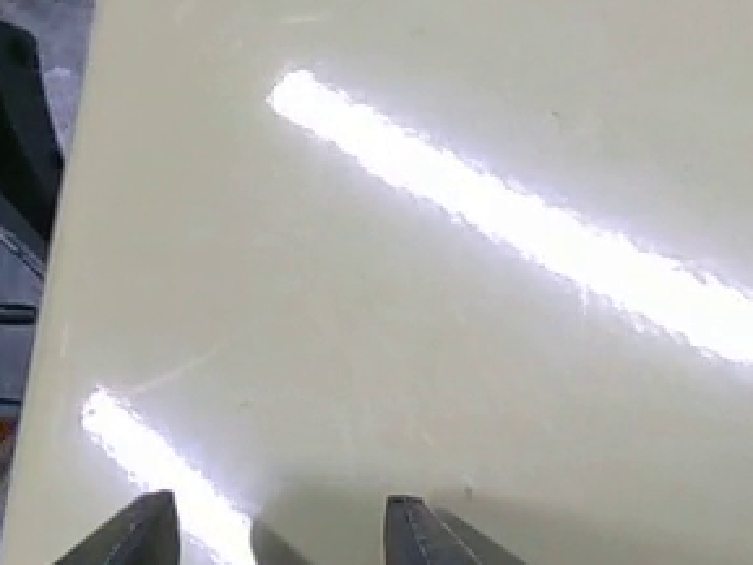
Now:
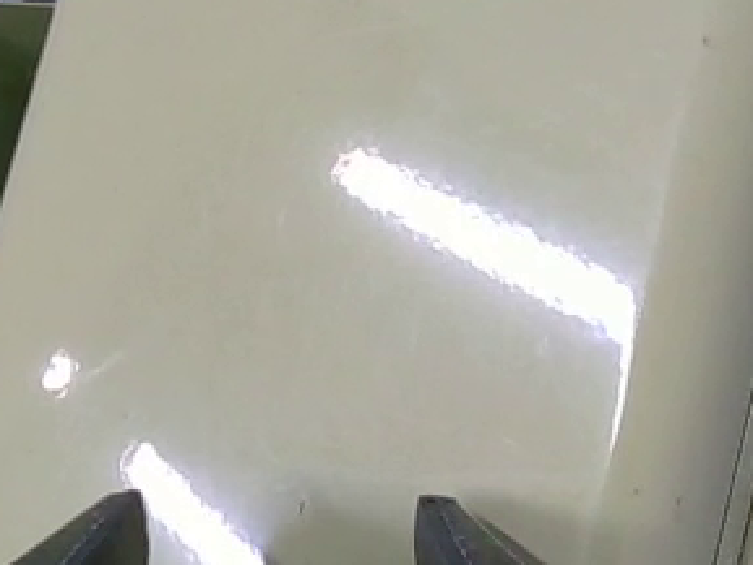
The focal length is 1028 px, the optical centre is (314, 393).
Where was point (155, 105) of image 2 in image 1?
[262, 47]
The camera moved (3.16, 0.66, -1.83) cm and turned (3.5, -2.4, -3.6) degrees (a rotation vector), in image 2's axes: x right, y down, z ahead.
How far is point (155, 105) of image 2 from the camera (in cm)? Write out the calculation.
Same point in image 1: (262, 47)
Lens distortion: small
Without the rotation = (262, 47) rotated by (-3.5, 2.4, 3.6) degrees = (325, 115)
Parallax in x = 325 - 155 = 170 px
Pixels from centre = 325 - 314 = 11 px
Depth = (focal length · move right - pixels from centre · move ahead) / parallax = (1028 · 3.16 - 11 · (-1.83)) / 170 = (3248.48 - (-20.13)) / 170 = 3268.61 / 170 = 19.2 cm
